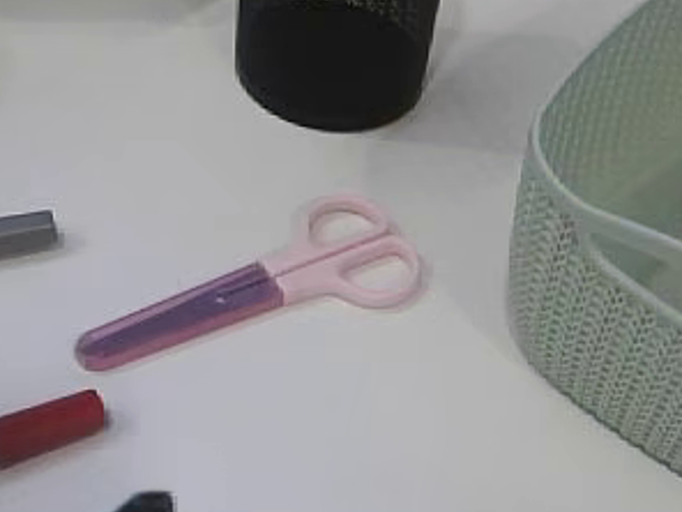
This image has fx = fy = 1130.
Using depth, how far is the surface at (584, 236) from the surface at (480, 3)? Give it in cm. Just the number.
Answer:
25.0
Depth reading at the surface at (508, 418)? Give it in cm. Just the number.
Answer:
37.2
How far is the surface at (459, 257) from me, looking through this camera? Give it in cm. Just the number.
Answer:
42.2
